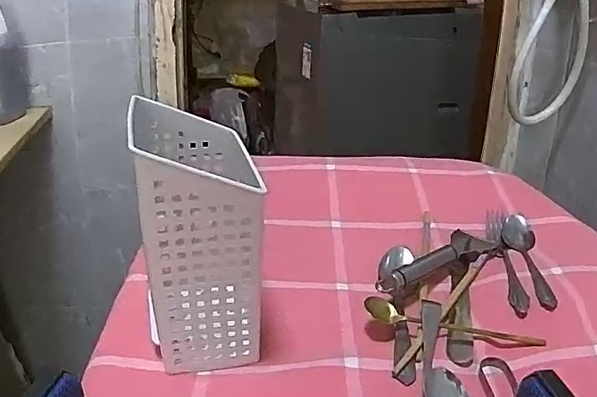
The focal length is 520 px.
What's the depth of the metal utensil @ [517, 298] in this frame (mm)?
~420 mm
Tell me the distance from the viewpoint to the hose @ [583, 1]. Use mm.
~798 mm
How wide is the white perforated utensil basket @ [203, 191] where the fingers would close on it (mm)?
~71 mm
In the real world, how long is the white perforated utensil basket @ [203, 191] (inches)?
~7.3 in
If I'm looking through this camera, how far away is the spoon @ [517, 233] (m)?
~0.508 m
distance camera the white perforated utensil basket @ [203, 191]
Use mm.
~287 mm
